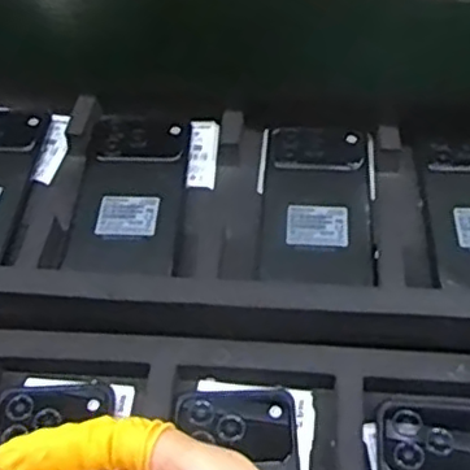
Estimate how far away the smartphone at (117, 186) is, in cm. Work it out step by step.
Opposite edges: (139, 117), (116, 273)
Actual size across the view: about 11.0 cm
Size in pixels = sqrt((139 - 116)^2 + (273 - 117)^2) = 158 px
Focal length: about 750 px
Distance from the camera = focal length * actual size / size in pixels = 750 * 11.0 / 158 = 52.2 cm
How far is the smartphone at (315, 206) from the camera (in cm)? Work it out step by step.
Opposite edges: (315, 127), (315, 282)
Actual size across the view: about 10.6 cm
Size in pixels = 282 - 127 = 155 px
Distance from the camera = focal length * actual size / size in pixels = 750 * 10.6 / 155 = 51.3 cm
